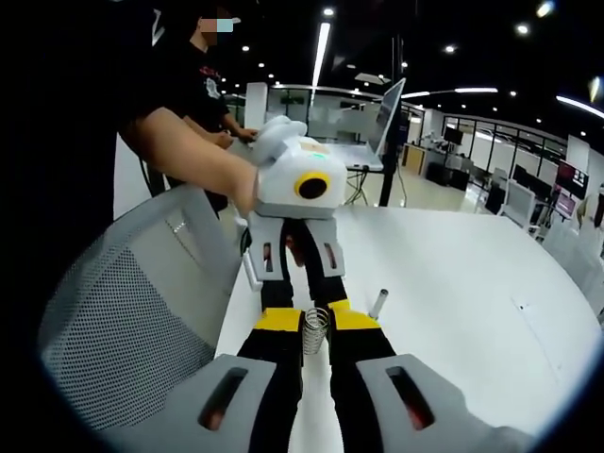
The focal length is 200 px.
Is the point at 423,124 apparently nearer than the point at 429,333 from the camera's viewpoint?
No

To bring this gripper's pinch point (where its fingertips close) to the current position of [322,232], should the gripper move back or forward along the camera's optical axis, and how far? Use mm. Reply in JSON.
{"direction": "forward", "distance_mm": 60}

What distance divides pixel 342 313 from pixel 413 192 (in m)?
3.913

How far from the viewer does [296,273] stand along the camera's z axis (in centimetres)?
34.2

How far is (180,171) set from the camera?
21.7 cm

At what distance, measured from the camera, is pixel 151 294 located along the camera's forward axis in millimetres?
165

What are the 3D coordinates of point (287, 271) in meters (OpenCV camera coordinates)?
(-0.019, 0.041, 0.163)

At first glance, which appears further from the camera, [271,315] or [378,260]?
[378,260]

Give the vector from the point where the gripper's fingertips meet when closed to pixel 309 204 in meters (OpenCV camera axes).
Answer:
(-0.005, -0.077, 0.038)

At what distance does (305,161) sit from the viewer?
0.138 metres

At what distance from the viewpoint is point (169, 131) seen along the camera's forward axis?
7.99 inches

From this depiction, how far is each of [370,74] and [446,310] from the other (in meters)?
5.956

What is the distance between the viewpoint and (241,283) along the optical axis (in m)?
0.305

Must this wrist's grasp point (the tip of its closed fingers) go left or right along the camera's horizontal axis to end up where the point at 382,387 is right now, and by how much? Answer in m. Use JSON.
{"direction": "right", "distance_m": 0.017}

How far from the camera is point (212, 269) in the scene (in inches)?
11.23

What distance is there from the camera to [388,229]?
0.501 metres

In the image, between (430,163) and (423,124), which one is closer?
(430,163)

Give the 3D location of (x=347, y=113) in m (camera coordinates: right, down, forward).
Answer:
(1.066, -3.078, 4.995)

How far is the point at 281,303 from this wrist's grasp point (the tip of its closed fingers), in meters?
0.030

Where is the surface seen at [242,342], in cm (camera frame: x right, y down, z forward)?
(-8.7, 15.3, 21.3)

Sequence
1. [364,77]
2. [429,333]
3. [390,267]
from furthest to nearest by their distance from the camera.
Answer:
[364,77] > [390,267] > [429,333]

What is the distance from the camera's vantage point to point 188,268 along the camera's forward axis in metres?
0.237

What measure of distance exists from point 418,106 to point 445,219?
640.7 centimetres

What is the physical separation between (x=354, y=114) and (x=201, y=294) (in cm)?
584.6

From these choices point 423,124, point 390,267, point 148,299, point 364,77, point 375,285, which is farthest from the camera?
point 423,124

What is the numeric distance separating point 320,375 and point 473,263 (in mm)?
444

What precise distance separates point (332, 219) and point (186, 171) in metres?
0.193
